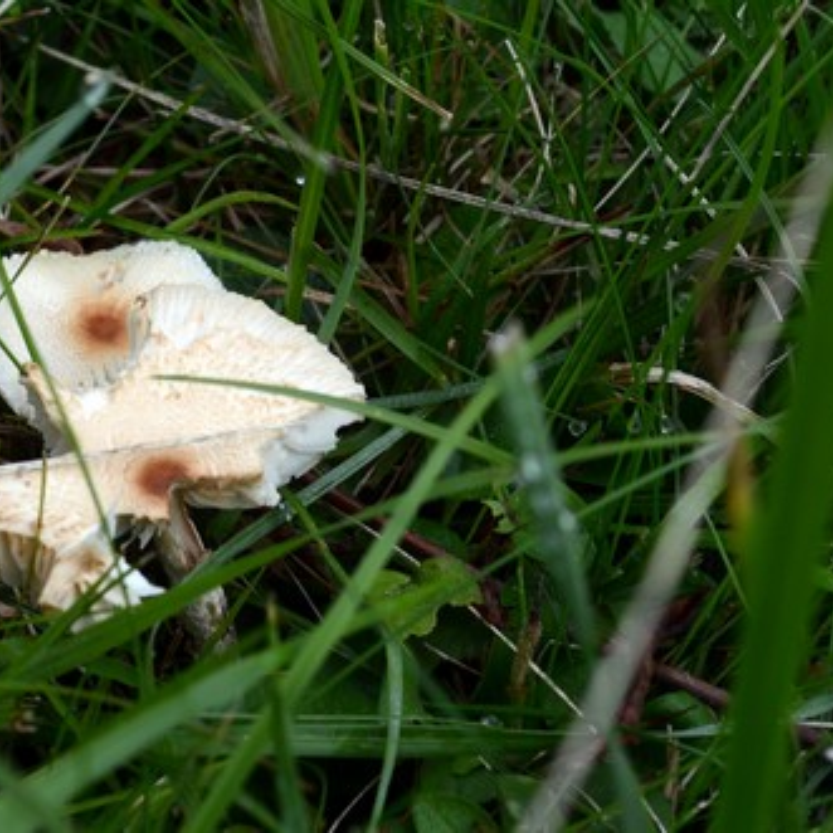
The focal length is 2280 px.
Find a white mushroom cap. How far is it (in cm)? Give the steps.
Position in the image: (215, 406)
Edge pixels: (26, 383), (363, 398)
Span in pixels = sqrt((363 - 26)^2 + (398 - 383)^2) = 337 px
True span: about 3.9 cm
Depth = focal length * true span / span in pixels = 2280 * 3.9 / 337 = 26.4 cm
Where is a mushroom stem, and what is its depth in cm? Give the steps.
Position in the image: (182, 567)
Edge pixels: (169, 494), (220, 653)
Span in pixels = sqrt((220 - 169)^2 + (653 - 494)^2) = 167 px
True span: about 2.0 cm
Depth = focal length * true span / span in pixels = 2280 * 2.0 / 167 = 27.3 cm
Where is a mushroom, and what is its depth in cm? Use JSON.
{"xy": [144, 416], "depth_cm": 26.4}
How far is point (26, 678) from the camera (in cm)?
23.6
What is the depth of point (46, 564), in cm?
24.9
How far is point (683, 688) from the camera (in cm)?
27.3
